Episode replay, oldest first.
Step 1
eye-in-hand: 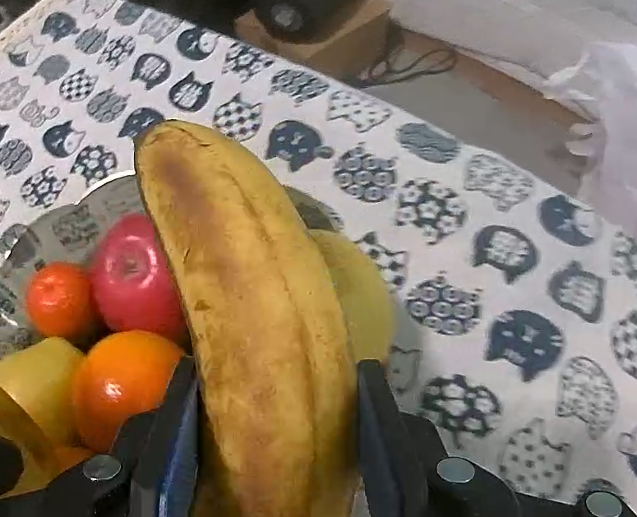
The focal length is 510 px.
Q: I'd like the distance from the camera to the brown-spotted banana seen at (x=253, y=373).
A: 97 mm.
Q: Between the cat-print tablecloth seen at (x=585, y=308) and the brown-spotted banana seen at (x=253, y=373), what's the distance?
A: 212 mm.
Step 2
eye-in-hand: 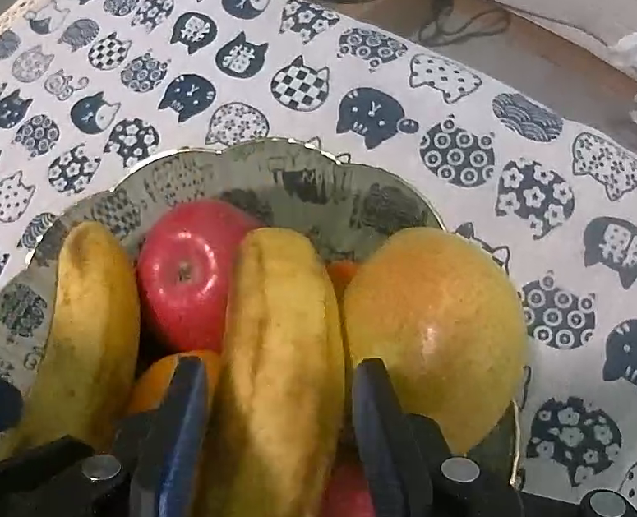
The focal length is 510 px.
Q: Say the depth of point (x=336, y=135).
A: 282 mm.
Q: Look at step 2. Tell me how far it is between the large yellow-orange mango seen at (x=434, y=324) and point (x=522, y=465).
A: 98 mm.
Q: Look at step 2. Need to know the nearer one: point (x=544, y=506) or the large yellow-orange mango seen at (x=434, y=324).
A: Point (x=544, y=506).
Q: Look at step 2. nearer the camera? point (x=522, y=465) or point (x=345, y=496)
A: Point (x=345, y=496).
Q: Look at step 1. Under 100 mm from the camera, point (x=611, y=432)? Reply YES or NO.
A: NO.
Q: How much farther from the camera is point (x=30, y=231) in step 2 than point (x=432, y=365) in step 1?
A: 46 mm.
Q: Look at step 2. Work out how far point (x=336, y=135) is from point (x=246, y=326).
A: 175 mm.
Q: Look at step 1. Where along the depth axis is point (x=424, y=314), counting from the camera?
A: 268 mm.
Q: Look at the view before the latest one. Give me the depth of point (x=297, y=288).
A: 106 mm.
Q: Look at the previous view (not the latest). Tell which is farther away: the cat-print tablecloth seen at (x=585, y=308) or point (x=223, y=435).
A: The cat-print tablecloth seen at (x=585, y=308).
